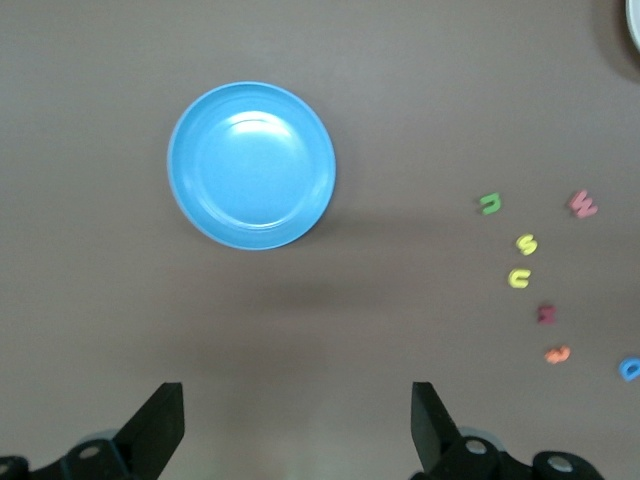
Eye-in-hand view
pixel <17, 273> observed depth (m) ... 0.512
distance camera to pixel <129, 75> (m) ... 0.452
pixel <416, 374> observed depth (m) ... 0.562
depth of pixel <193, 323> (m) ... 0.535
